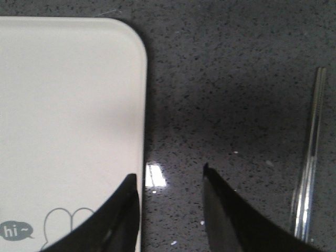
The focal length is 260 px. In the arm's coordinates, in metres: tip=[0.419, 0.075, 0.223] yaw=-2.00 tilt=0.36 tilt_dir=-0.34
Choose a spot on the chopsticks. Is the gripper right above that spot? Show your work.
Chopsticks: pixel (310, 157)
Going straight down, the gripper lands at: (176, 156)
Gap right in the picture ≈ 0.115 m
Gap up in the picture ≈ -0.002 m
Picture right, in the arm's axes = (cos(yaw), sin(yaw)) = (cos(-2.00), sin(-2.00)) = (-0.416, -0.909)
Picture up, in the arm's axes = (-sin(yaw), cos(yaw)) = (0.909, -0.416)
Move = gap right · picture right + gap up · picture up = 0.115 · (-0.416, -0.909) + (-0.002) · (0.909, -0.416) = (-0.050, -0.104) m
Target = tip + move = (0.419, 0.075) + (-0.050, -0.104) = (0.369, -0.029) m
Distance to move = √((-0.050)² + (-0.104)²) = 0.115 m
Lined up (within 0.02 m)? 0.115 ≥ 0.02, so no
